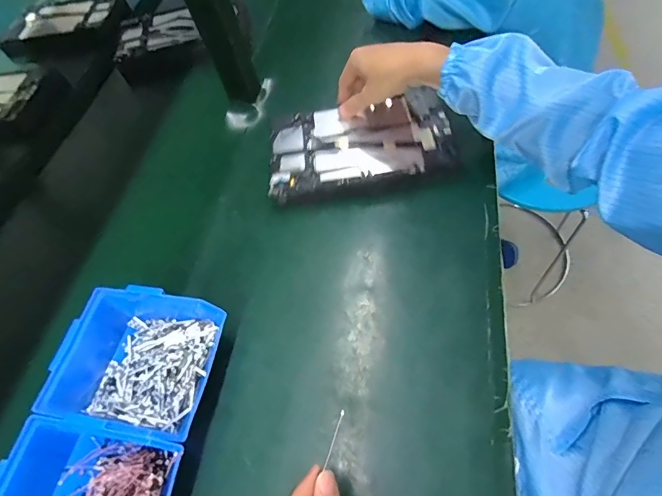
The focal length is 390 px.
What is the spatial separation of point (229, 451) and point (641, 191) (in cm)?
43.3

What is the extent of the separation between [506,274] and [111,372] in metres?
1.092

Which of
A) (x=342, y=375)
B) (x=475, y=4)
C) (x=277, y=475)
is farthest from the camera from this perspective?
(x=475, y=4)

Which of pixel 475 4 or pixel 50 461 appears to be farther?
pixel 475 4

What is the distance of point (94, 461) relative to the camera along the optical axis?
36.2 cm

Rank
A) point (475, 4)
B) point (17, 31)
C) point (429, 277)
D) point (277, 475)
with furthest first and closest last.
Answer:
1. point (17, 31)
2. point (475, 4)
3. point (429, 277)
4. point (277, 475)

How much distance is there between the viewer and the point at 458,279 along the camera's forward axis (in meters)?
0.421

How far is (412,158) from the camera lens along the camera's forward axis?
0.487m

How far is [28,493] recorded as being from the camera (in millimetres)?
331

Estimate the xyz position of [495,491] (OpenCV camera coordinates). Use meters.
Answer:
(0.135, 0.200, 0.319)

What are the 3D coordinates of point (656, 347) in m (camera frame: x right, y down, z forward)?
(0.848, 0.260, 1.007)

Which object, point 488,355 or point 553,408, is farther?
point 553,408

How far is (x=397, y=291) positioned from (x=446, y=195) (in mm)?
136

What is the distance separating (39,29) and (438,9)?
2.722 ft

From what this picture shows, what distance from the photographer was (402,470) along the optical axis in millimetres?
334

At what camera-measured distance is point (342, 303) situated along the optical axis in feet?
1.386

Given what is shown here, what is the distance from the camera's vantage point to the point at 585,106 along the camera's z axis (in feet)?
1.219

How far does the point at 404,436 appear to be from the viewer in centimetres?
34.6

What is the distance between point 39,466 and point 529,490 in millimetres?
467

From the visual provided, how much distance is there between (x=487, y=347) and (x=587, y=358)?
0.933 metres

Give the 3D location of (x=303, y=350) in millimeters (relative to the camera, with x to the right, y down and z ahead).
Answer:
(-29, 108, 405)

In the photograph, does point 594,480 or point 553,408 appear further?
point 553,408

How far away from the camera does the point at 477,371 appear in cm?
36.6
